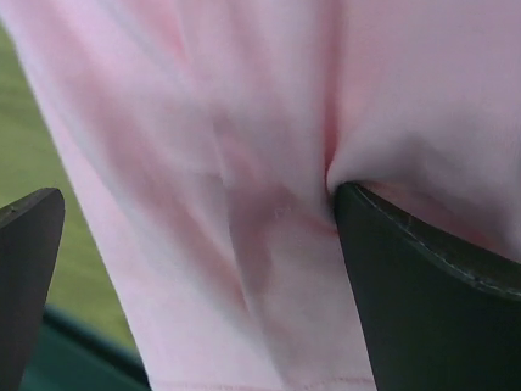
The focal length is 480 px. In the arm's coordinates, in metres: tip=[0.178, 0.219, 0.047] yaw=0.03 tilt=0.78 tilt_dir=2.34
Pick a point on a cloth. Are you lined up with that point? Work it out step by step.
Cloth: pixel (255, 24)
Where the gripper would land, going straight down: (226, 179)
Error right in the picture ≈ 0.007 m
Error up in the picture ≈ 0.051 m
Picture right, in the arm's axes = (cos(yaw), sin(yaw)) = (cos(0.03), sin(0.03)) = (1.000, 0.030)
Picture up, in the arm's axes = (-sin(yaw), cos(yaw)) = (-0.030, 1.000)
Move = error right * picture right + error up * picture up = 0.007 * (1.000, 0.030) + 0.051 * (-0.030, 1.000) = (0.005, 0.051) m
Target = tip + move = (0.178, 0.219) + (0.005, 0.051) = (0.183, 0.270) m
Length of the move = sqrt(0.005^2 + 0.051^2) = 0.051 m
Lined up (within 0.02 m)? 0.051 >= 0.02, so no
